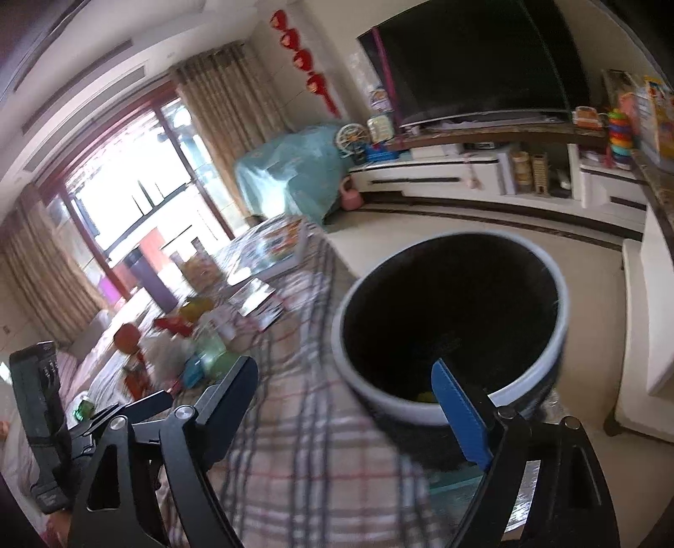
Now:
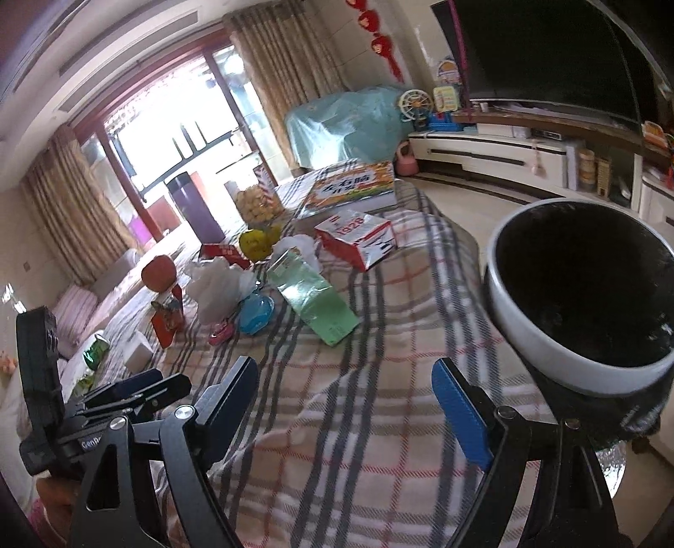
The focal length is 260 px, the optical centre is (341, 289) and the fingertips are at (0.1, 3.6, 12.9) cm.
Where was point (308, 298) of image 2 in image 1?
[213, 362]
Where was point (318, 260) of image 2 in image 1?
[234, 326]
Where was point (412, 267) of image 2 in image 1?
[289, 328]
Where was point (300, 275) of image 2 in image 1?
[210, 344]
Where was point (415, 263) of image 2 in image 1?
[292, 324]
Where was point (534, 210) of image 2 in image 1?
[401, 254]
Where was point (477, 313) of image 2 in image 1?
[320, 363]
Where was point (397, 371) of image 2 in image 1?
[274, 407]
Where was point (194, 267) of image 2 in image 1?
[147, 340]
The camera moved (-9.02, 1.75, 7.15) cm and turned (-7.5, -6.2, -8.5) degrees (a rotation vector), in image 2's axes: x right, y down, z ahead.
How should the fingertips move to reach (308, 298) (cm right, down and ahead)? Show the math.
In image 1: (213, 362)
Lens distortion: too large to triangulate
Estimated depth ≈ 18.6 cm
Right of the camera = (x - centre x) * depth / focal length = (308 - 341) * 18.6 / 260 = -2.4 cm
Down from the camera = (y - centre y) * depth / focal length = (298 - 289) * 18.6 / 260 = 0.6 cm
From the fingertips = (right, down, depth) - fingertips = (-2.4, 0.6, 18.6) - (0.1, 3.6, 12.9) = (-2.5, -3.0, 5.7) cm
If I closed now, would that point be between the fingertips? no
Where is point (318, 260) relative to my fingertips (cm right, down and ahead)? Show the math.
In image 1: (234, 326)
Lens distortion: too large to triangulate
Estimated depth ≈ 27.5 cm
Right of the camera = (x - centre x) * depth / focal length = (318 - 341) * 27.5 / 260 = -2.4 cm
Down from the camera = (y - centre y) * depth / focal length = (260 - 289) * 27.5 / 260 = -3.1 cm
From the fingertips = (right, down, depth) - fingertips = (-2.4, -3.1, 27.5) - (0.1, 3.6, 12.9) = (-2.5, -6.7, 14.6) cm
If I closed now, would that point be between the fingertips? no
